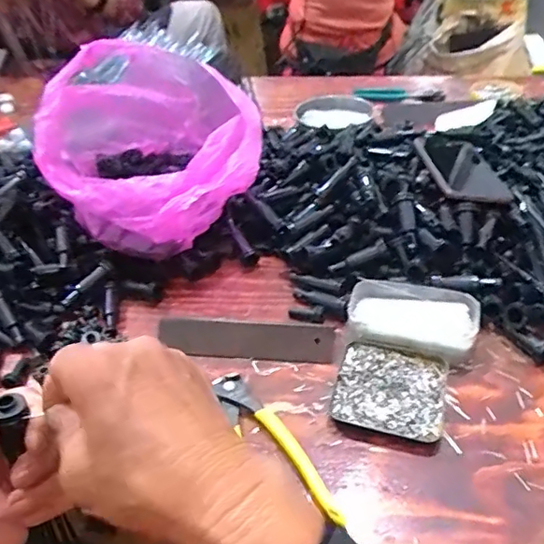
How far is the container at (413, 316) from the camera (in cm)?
54.2
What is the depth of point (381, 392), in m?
0.49
